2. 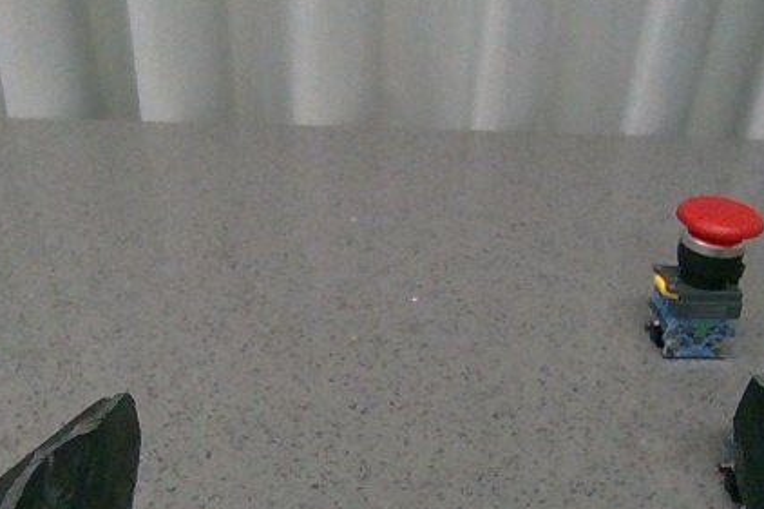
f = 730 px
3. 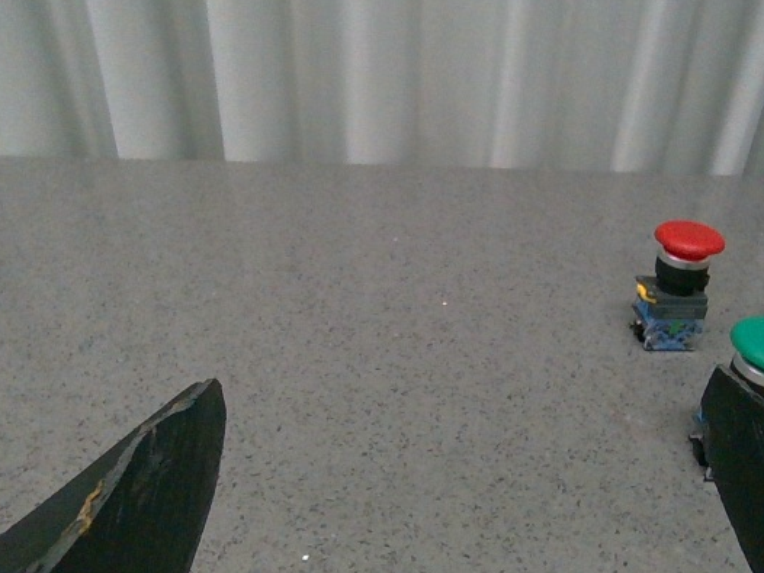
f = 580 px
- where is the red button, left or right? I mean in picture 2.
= right
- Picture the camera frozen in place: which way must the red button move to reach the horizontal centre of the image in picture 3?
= left
